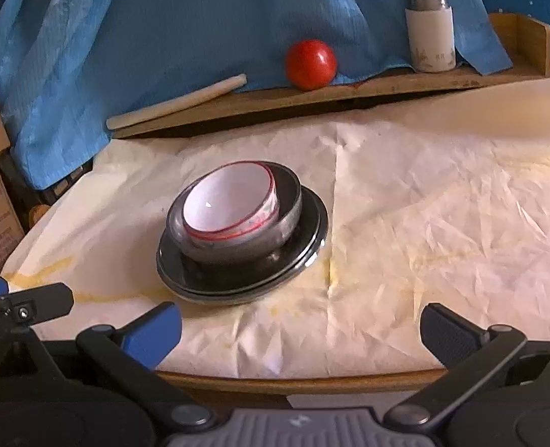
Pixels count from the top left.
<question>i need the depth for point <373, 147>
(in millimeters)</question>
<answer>I'd say 461 mm.</answer>
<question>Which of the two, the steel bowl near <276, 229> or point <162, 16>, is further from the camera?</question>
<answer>The farther one is point <162, 16>.</answer>
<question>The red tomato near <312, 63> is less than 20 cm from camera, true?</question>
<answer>no</answer>
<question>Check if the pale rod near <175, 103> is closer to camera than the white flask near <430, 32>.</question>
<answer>no</answer>
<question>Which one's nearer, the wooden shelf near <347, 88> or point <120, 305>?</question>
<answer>Point <120, 305>.</answer>
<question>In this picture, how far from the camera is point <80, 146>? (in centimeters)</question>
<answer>Estimated at 52.9 cm.</answer>
